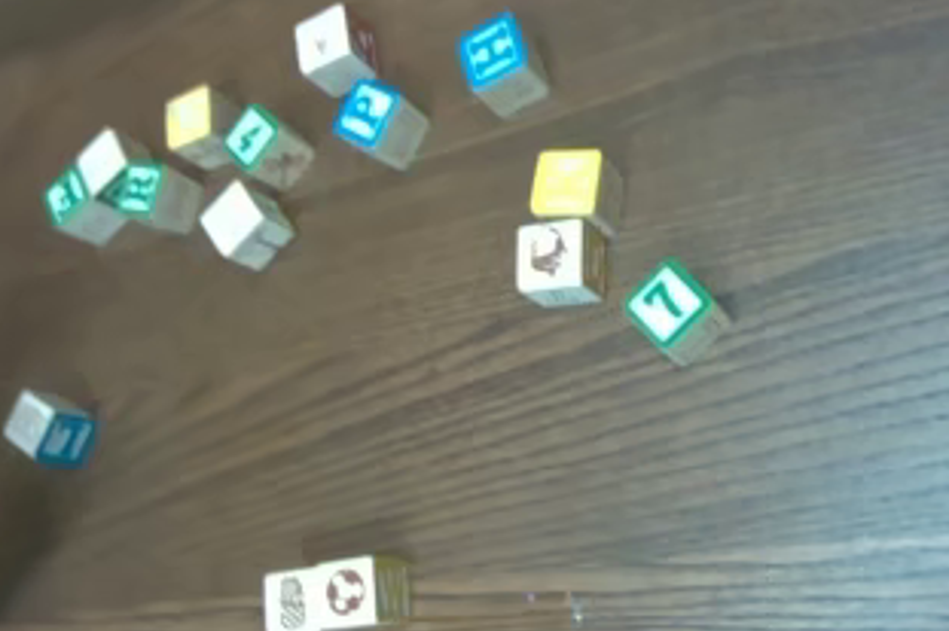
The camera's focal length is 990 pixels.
Prompt: How about the pale wooden cube at <337, 41>, does it exceed 2.9 inches across?
Response: no

Prompt: What's the z-distance of the green-and-white cube at <270, 147> from the camera in inches? Number only.
Response: 20.1

